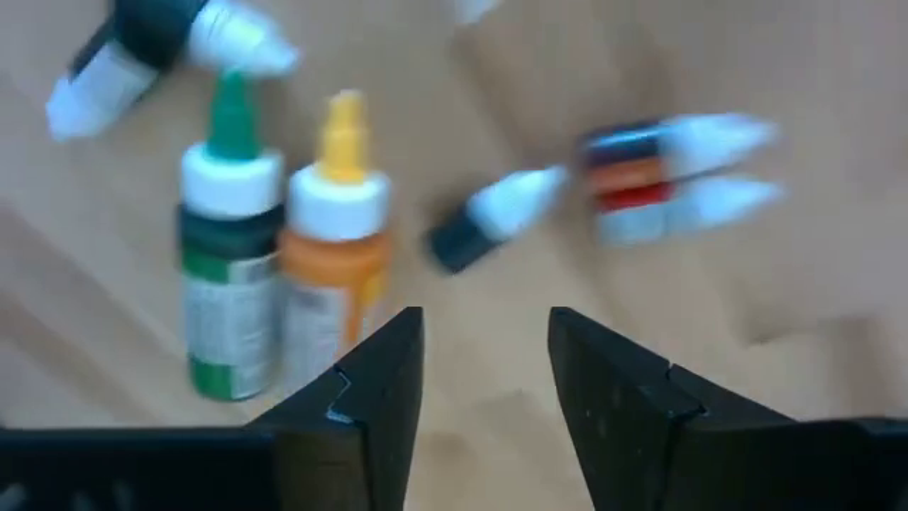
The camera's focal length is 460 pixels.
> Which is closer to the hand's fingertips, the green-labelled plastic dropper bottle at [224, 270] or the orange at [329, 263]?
I'd say the orange.
